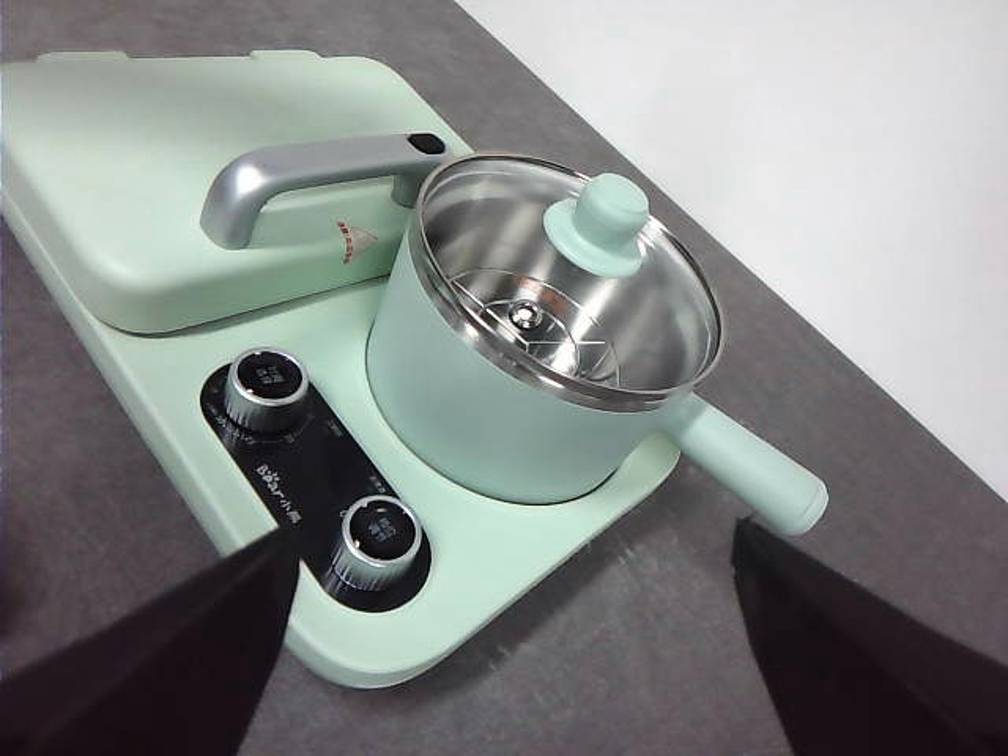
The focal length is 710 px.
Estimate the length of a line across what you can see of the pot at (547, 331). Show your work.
True size ≈ 14.8 cm
Edge pixels: (589, 490), (624, 178)
Size in pixels = √((624 - 589)² + (490 - 178)²) = 314 px
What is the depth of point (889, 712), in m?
0.079
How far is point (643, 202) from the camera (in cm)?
30.4
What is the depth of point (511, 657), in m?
0.351
